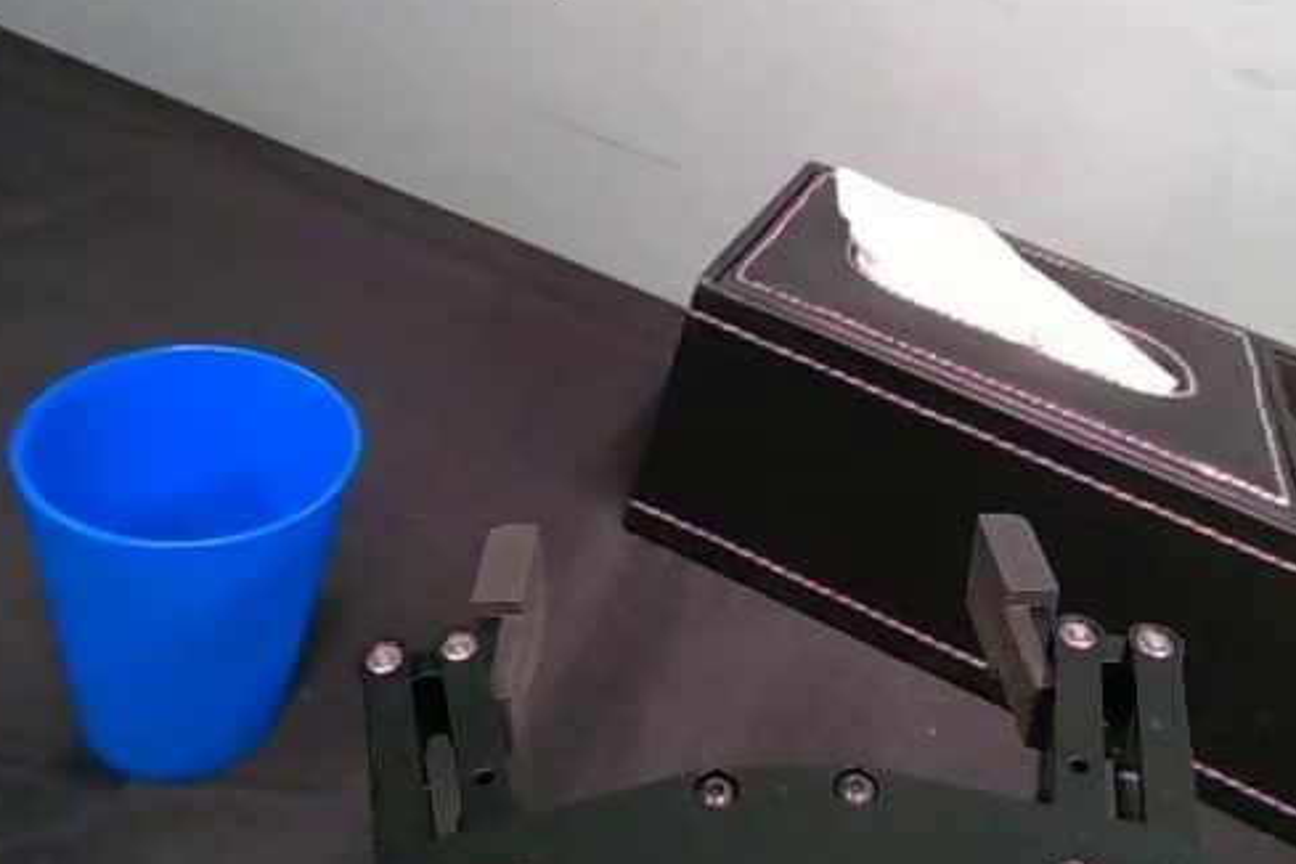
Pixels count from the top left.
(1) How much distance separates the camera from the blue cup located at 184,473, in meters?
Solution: 0.243 meters
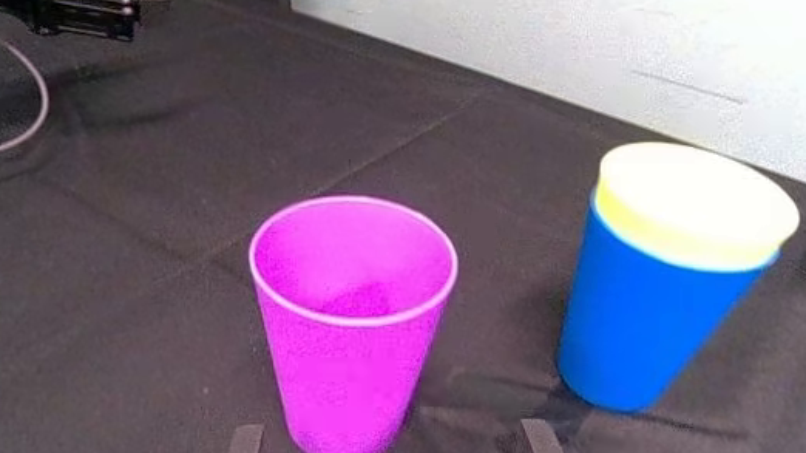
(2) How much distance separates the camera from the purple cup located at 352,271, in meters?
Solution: 0.225 meters
